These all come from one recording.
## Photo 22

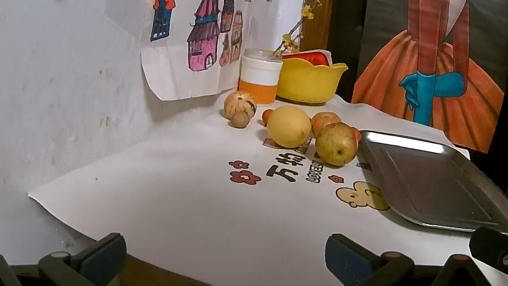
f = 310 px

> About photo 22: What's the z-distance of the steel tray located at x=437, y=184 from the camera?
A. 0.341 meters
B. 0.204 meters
A
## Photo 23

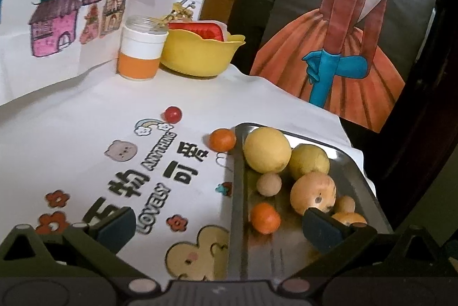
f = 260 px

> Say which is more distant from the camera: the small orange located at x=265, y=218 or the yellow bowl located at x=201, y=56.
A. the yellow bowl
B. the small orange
A
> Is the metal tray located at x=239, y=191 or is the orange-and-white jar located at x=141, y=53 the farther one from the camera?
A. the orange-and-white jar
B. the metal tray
A
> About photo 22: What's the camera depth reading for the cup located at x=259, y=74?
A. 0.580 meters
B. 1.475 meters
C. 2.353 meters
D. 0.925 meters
A
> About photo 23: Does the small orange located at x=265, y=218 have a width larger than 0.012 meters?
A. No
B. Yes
B
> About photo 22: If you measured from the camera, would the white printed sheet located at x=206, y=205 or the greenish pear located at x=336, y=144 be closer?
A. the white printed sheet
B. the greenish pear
A
